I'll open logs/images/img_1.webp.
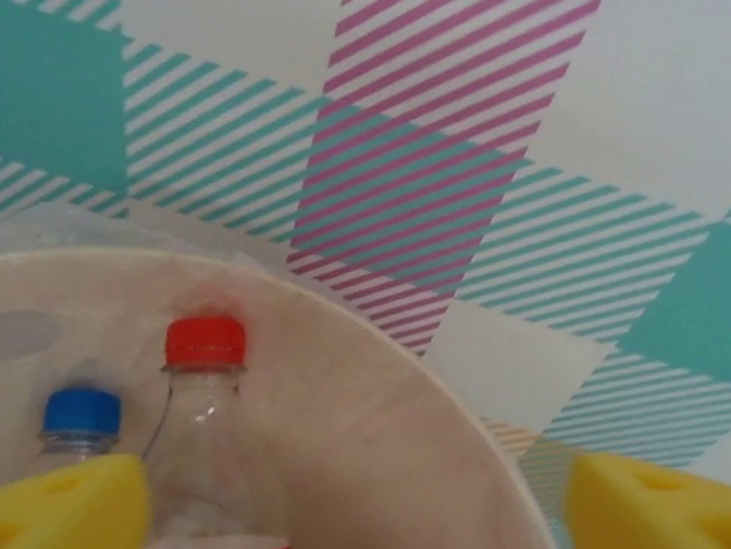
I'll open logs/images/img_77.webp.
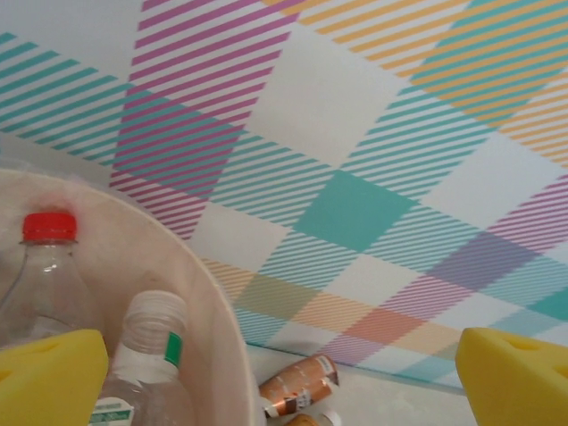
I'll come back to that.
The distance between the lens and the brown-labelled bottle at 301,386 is 47cm.
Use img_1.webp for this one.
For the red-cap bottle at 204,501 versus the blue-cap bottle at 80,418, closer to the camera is the red-cap bottle.
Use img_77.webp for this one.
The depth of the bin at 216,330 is 22cm.
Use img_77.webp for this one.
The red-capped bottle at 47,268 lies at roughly 22cm from the camera.
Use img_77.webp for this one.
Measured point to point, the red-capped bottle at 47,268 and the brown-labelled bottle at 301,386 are 36cm apart.
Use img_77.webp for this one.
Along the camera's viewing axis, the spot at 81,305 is 22cm out.
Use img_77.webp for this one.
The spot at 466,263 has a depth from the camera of 40cm.
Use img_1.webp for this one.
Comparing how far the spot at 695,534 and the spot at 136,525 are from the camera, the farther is the spot at 136,525.
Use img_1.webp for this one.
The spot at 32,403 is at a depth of 24cm.
